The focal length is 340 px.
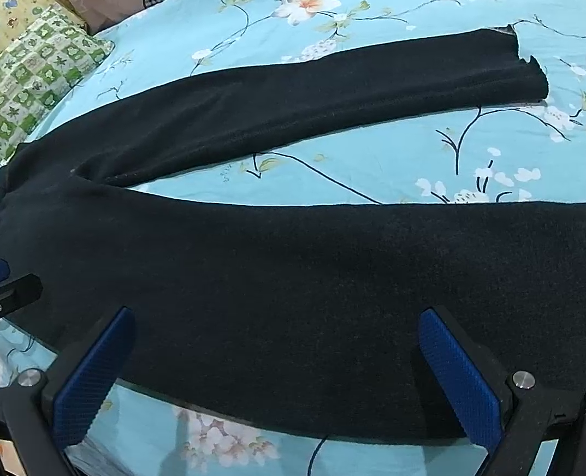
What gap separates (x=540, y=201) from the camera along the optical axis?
5.96 inches

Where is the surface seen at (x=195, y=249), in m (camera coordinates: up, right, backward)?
(-0.008, -0.061, -0.205)

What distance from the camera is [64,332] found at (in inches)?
7.87

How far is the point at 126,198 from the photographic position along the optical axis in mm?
257

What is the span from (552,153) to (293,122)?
0.195 meters

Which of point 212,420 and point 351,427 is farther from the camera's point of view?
point 212,420

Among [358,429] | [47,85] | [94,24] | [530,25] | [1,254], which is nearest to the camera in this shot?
[358,429]

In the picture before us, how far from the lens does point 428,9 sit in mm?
311

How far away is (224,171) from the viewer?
26.1 centimetres

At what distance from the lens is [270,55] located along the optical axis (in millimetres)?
359

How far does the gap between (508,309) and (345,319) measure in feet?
0.244

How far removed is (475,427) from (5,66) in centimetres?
82.4

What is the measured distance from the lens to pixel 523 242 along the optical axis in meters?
0.132

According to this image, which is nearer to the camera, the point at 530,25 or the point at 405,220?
the point at 405,220

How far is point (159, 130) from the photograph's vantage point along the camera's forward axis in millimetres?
307

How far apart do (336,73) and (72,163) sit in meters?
0.317

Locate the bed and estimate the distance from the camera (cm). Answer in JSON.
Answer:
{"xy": [390, 156], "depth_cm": 20.8}

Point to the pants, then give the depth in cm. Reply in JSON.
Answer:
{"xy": [280, 276], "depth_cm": 17.5}

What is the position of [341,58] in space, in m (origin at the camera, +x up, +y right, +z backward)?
(0.171, 0.048, -0.289)
